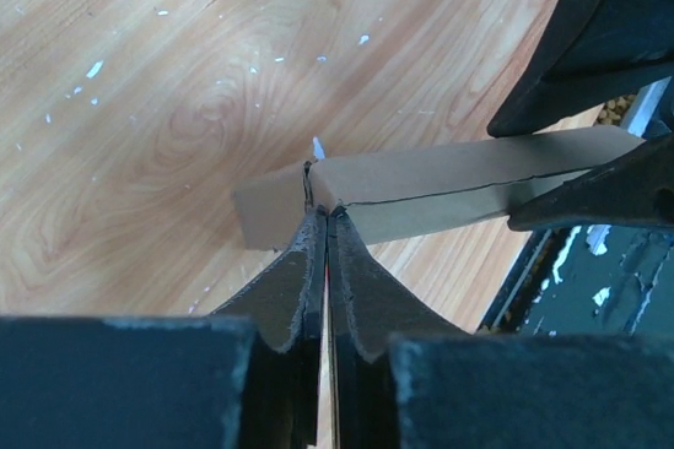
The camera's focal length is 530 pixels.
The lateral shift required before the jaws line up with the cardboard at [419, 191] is 26 millimeters right.
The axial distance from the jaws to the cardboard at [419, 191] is 7 millimeters.
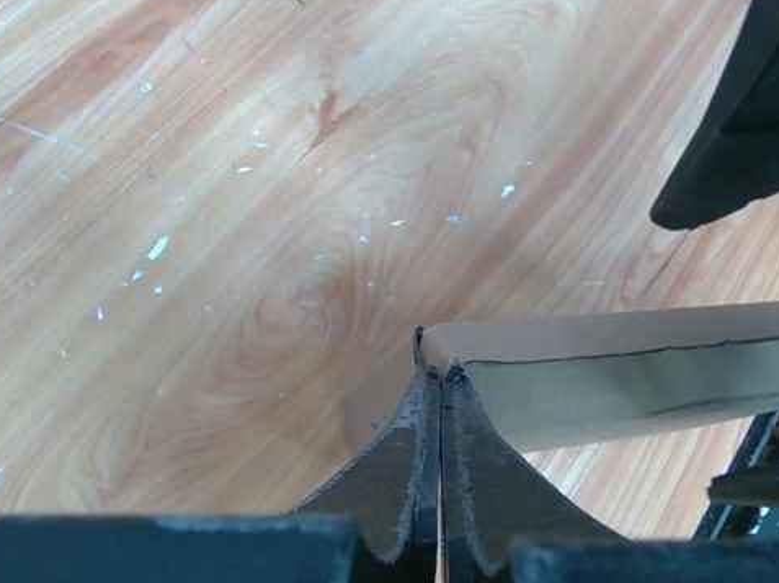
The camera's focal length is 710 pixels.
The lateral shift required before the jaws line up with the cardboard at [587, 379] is 33 millimeters right.
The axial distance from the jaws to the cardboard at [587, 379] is 9 millimeters.
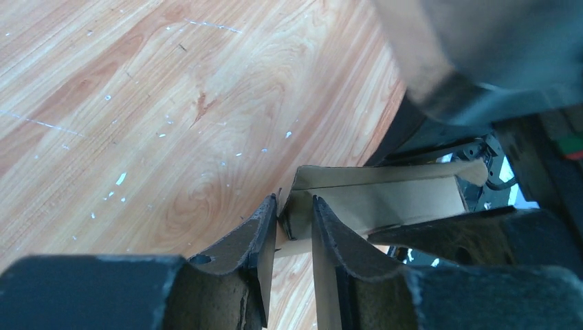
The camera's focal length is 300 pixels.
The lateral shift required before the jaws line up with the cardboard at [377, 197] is 46 millimeters right.
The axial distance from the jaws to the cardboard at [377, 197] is 10 millimeters.
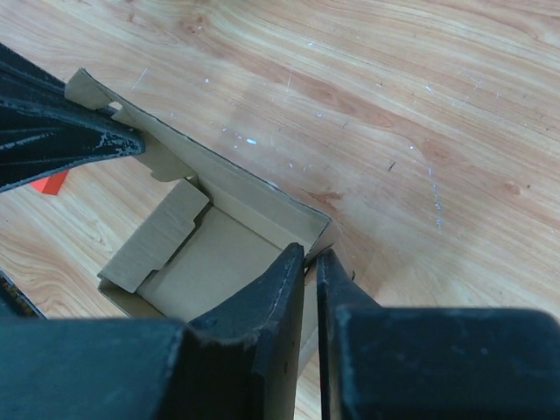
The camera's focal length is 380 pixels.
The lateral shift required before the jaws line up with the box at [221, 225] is 66 millimeters left.
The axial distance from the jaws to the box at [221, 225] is 74 millimeters.
